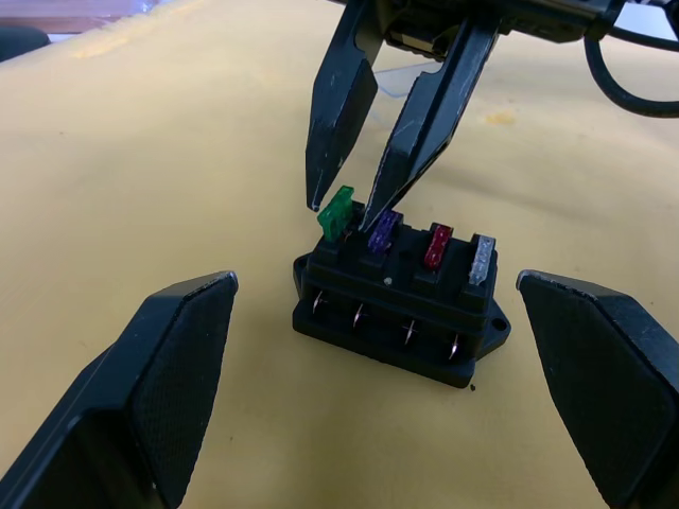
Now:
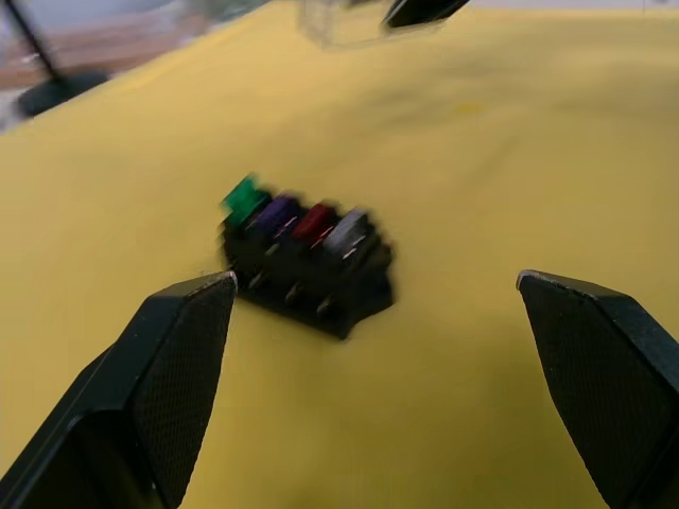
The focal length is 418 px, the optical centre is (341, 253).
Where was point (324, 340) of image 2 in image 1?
[441, 389]
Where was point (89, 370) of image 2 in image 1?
on the gripper
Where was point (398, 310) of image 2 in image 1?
[515, 347]
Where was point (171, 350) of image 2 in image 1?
on the gripper
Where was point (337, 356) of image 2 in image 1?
[465, 409]
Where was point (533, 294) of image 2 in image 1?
on the gripper
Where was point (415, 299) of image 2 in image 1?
[525, 334]
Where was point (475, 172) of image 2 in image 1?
[532, 187]
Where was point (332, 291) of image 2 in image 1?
[462, 331]
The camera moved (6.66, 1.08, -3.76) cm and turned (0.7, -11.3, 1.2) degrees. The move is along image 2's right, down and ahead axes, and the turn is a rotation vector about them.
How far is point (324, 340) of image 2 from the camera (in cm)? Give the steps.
Match in image 1: (441, 389)
Lens distortion: small
With the camera's turn undone = (441, 389) rotated by (-0.7, 11.3, -1.2) degrees = (538, 402)
Shift in x = 538 - 324 = 214 px
Pixels from centre = 538 - 341 = 197 px
Depth = (focal length · move right - pixels from centre · move ahead) / shift = (418 · 6.66 - 197 · (-3.76)) / 214 = (2783.88 - (-740.72)) / 214 = 3524.6 / 214 = 16.5 cm
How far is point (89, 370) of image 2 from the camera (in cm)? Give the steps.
Match in image 1: it moves with the camera, so can't triangulate
Depth ≈ 6.0 cm
